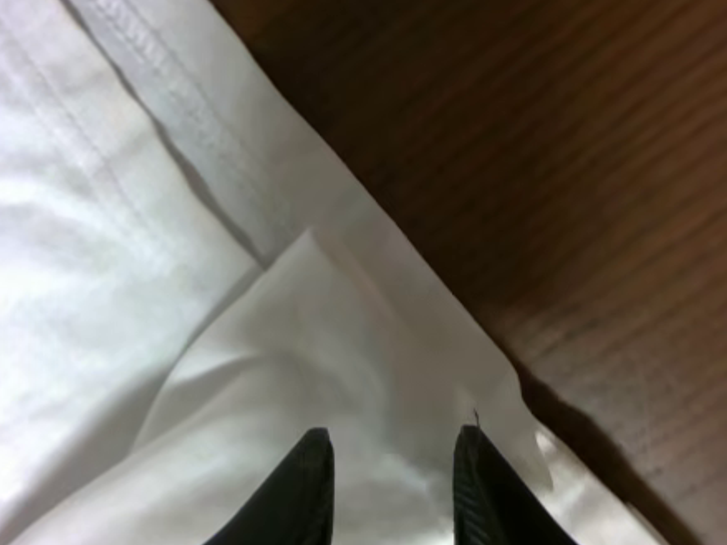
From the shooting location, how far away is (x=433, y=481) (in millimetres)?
117

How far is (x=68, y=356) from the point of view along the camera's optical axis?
133 mm

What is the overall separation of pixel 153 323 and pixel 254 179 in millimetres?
42

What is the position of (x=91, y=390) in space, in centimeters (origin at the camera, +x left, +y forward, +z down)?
(6.6, 13.4, 2.9)

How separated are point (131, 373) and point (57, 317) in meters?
0.022

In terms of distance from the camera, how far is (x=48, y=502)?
5.60 inches

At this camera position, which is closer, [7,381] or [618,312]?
[618,312]

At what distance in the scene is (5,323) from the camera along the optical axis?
0.135 metres

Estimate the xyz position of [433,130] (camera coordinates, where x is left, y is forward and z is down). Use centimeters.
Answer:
(-1.4, 10.9, -2.9)

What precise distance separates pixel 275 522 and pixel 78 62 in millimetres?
107

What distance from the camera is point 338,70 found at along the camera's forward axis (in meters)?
0.110

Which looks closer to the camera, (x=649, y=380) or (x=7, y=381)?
(x=649, y=380)

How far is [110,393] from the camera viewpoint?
0.133 metres

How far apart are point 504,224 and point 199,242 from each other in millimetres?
67

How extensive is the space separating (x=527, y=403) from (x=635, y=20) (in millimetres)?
80

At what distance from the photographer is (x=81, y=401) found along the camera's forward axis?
135mm

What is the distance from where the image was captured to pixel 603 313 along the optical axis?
4.29 inches

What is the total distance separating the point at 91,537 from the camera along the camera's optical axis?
135 mm

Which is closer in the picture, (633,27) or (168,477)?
(633,27)

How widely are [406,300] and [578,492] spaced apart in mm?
56

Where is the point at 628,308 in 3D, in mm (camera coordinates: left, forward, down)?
(-55, 108, 8)
